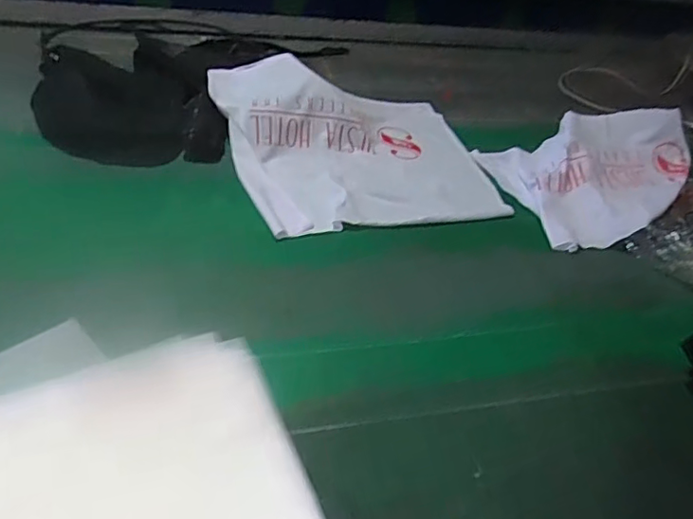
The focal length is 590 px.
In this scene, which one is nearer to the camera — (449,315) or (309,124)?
(449,315)

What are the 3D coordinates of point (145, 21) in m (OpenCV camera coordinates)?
(-0.385, -0.456, 1.123)

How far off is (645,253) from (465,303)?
28.2cm

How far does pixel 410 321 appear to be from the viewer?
62.8 cm

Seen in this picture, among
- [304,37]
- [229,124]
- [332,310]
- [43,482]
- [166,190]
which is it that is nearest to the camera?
[43,482]

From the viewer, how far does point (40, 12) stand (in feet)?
3.680

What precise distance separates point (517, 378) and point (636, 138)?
19.07 inches

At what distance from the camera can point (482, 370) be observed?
1.907 feet

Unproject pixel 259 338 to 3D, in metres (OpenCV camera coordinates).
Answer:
(-0.087, 0.079, 0.588)

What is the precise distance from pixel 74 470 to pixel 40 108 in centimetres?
56.4

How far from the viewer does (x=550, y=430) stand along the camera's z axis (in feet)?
1.709

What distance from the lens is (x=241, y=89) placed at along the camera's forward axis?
84.2cm

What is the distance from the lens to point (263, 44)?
1.112m

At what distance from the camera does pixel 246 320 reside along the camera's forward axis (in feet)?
1.956

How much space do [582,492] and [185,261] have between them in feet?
1.484

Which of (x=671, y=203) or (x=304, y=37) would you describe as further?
(x=304, y=37)

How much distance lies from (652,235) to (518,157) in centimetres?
22.0

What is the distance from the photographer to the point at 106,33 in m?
1.101

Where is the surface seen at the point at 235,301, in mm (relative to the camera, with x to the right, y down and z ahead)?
(-117, 44, 618)

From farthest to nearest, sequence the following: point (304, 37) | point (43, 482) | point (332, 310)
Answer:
point (304, 37), point (332, 310), point (43, 482)

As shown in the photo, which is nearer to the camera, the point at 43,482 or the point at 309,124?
the point at 43,482

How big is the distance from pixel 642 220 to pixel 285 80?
519 mm

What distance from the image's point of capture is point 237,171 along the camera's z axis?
0.777m
